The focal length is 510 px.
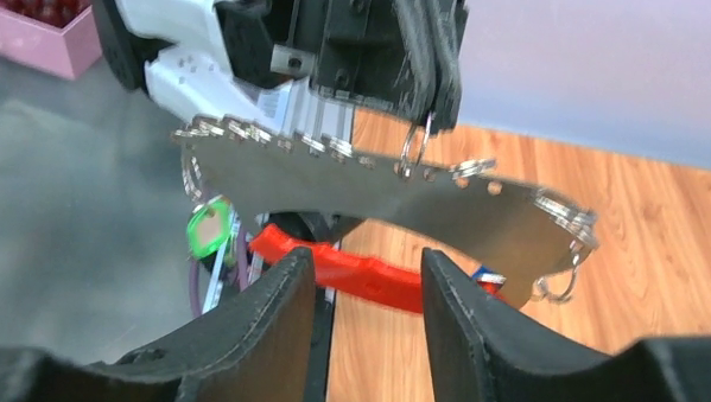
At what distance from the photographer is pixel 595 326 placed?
580 millimetres

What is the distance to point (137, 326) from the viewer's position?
0.492 meters

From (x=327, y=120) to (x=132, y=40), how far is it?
10.02 inches

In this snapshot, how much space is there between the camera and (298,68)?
0.221 meters

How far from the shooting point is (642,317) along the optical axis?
59.9cm

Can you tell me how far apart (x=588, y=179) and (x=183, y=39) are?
0.564 metres

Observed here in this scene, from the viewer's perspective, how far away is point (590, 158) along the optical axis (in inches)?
29.16

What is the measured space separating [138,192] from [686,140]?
2.635ft

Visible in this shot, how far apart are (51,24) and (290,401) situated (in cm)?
69.3

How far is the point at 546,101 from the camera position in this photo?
0.747 meters

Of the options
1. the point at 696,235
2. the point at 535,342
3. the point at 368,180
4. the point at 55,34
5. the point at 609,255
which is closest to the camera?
the point at 535,342

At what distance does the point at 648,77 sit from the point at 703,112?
121 millimetres

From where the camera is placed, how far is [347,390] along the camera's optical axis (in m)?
0.495

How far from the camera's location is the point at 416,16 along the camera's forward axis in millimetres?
162

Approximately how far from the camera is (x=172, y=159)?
24.00 inches

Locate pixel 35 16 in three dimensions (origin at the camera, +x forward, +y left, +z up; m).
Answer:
(0.640, 0.397, 0.230)

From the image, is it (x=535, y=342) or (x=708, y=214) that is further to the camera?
(x=708, y=214)

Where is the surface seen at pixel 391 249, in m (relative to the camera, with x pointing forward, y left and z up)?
(0.594, -0.042, -0.057)

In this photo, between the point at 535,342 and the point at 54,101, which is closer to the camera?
the point at 535,342

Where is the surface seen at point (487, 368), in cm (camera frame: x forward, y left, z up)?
(6.9, -1.8, -2.3)

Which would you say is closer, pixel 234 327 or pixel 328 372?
pixel 234 327

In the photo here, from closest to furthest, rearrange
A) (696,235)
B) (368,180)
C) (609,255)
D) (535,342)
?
(535,342) < (368,180) < (609,255) < (696,235)

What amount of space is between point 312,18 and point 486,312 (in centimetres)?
16.7
